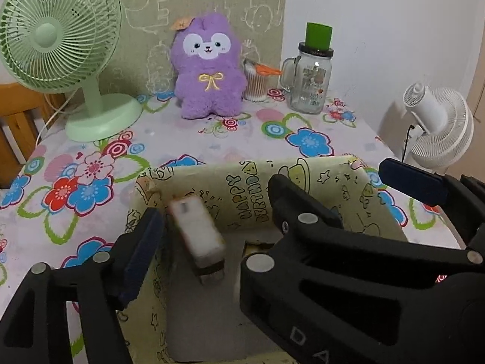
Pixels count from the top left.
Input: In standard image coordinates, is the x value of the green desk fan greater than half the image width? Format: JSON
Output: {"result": "no"}
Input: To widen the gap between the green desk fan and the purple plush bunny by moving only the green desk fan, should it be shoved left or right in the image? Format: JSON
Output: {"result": "left"}
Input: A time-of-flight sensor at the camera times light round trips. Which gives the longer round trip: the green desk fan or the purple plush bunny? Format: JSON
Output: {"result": "the purple plush bunny"}
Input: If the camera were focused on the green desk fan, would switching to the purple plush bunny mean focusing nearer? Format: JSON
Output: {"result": "no"}
